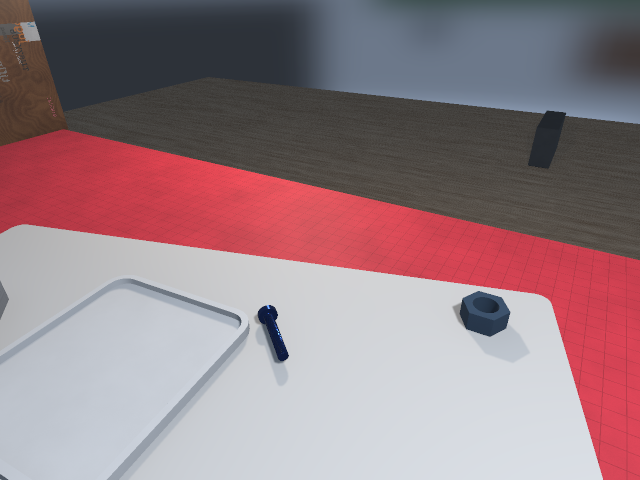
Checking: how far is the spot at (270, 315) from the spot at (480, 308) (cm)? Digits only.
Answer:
20.8
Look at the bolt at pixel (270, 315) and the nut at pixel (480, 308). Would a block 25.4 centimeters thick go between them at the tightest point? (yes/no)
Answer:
No
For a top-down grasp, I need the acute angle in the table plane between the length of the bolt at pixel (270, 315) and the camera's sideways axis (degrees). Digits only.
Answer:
71
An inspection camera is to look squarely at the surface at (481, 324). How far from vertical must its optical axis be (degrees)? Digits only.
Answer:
90
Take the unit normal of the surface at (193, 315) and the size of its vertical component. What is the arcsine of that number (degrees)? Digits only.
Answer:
90
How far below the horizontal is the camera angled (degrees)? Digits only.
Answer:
31
